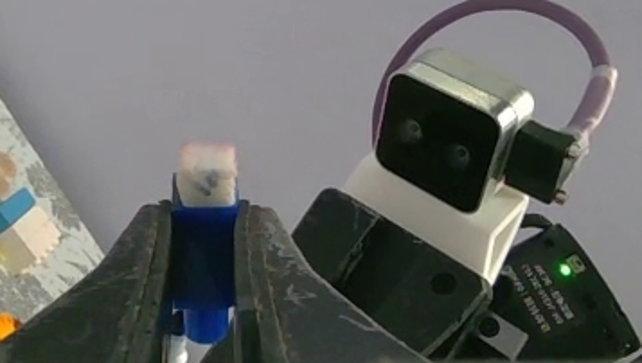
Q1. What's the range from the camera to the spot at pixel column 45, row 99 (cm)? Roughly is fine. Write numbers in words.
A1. Eighty-six centimetres

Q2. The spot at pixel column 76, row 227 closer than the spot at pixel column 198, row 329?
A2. No

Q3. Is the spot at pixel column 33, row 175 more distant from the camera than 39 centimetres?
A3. Yes

